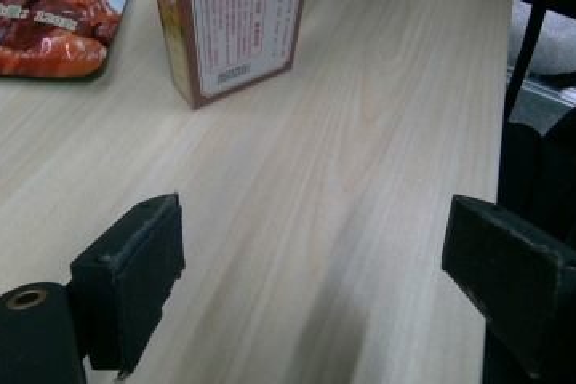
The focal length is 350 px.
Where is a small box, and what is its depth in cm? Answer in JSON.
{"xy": [229, 36], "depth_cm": 14.6}
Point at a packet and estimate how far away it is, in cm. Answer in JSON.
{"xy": [10, 37], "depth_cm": 16.3}
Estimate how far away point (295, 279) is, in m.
0.134
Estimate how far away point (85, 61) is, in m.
0.162
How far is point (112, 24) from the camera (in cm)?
17.8
